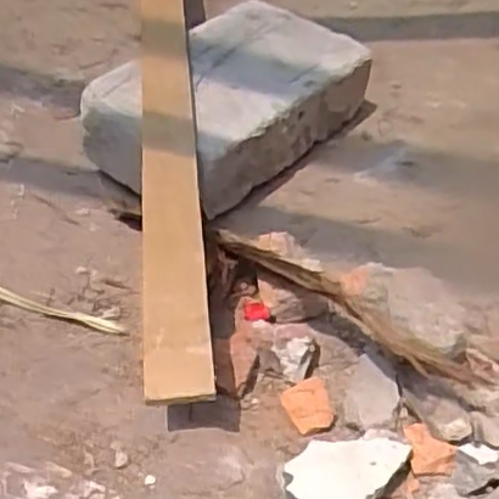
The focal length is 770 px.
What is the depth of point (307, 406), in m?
0.690
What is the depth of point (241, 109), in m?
0.901
